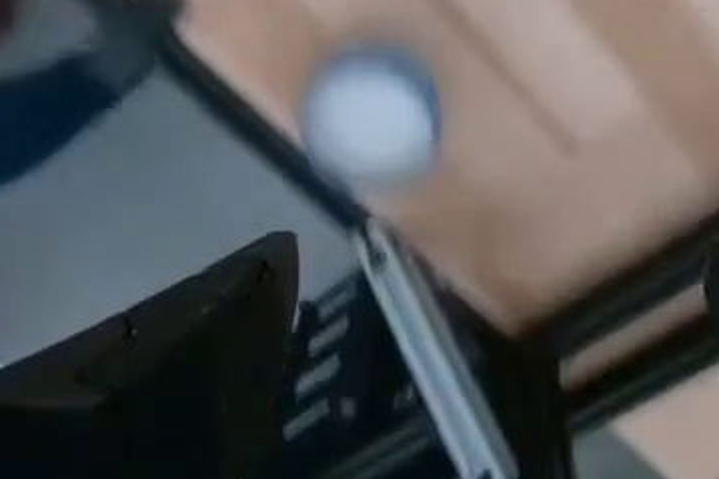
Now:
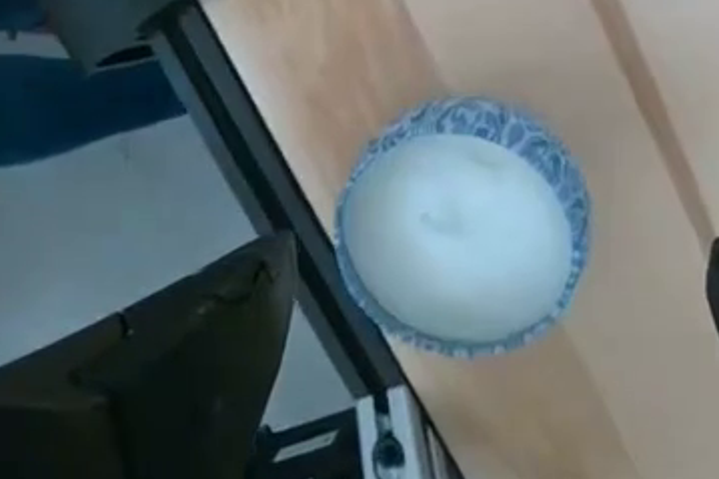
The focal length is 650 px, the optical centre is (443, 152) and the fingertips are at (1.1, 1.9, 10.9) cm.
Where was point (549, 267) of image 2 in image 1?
[419, 124]
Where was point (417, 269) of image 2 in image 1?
[353, 147]
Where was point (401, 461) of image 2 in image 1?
[386, 262]
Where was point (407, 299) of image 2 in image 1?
[354, 165]
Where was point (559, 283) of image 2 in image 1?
[428, 128]
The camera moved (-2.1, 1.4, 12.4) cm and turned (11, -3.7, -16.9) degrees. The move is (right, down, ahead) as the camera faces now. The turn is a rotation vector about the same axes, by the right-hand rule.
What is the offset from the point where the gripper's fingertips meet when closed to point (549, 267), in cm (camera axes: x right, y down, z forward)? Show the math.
Match in image 1: (419, 124)
Lens distortion: small
Without the rotation = (419, 124) rotated by (-11, 3.7, 16.9) degrees = (451, 248)
Disparity in x = 451 - 549 = -98 px
Pixels from centre = 451 - 443 = 8 px
Depth = (focal length * move right - pixels from centre * move ahead) / disparity = (650 * (-2.1) - 8 * 12.4) / (-98) = (-1365 - 99.2) / (-98) = -1464.2 / (-98) = 14.9 cm
Right of the camera = (x - centre x) * depth / focal length = (549 - 443) * 14.9 / 650 = 2.4 cm
Down from the camera = (y - centre y) * depth / focal length = (267 - 152) * 14.9 / 650 = 2.6 cm
Offset = (right, down, depth) - fingertips = (2.4, 2.6, 14.9) - (1.1, 1.9, 10.9) = (1.3, 0.7, 4.0) cm
Would closing now pinch that exact spot? no
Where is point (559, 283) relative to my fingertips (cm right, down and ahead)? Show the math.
Match in image 1: (428, 128)
Lens distortion: small
Without the rotation = (428, 128) rotated by (-11, 3.7, 16.9) degrees = (459, 255)
Disparity in x = 459 - 559 = -100 px
Pixels from centre = 459 - 443 = 16 px
Depth = (focal length * move right - pixels from centre * move ahead) / disparity = (650 * (-2.1) - 16 * 12.4) / (-100) = (-1365 - 198.4) / (-100) = -1563.4 / (-100) = 15.6 cm
Right of the camera = (x - centre x) * depth / focal length = (559 - 443) * 15.6 / 650 = 2.8 cm
Down from the camera = (y - centre y) * depth / focal length = (283 - 152) * 15.6 / 650 = 3.1 cm
Offset = (right, down, depth) - fingertips = (2.8, 3.1, 15.6) - (1.1, 1.9, 10.9) = (1.7, 1.2, 4.7) cm
Would closing now pinch that exact spot? no
